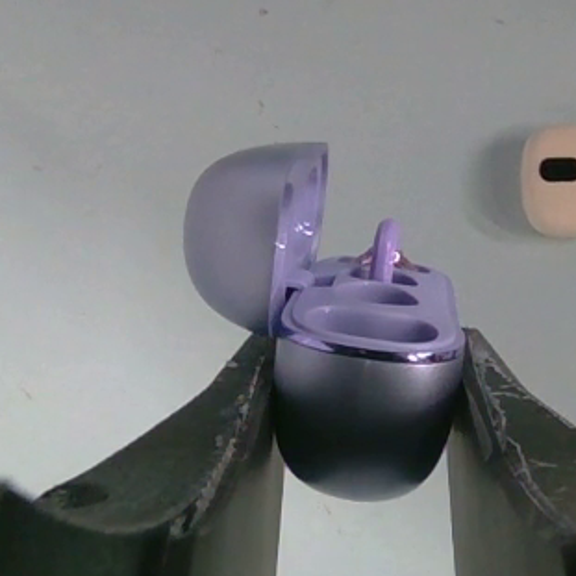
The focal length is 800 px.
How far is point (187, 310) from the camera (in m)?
0.377
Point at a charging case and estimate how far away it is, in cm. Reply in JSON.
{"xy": [358, 317], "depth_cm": 11.9}
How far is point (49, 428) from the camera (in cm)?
36.3
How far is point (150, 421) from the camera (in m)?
0.360
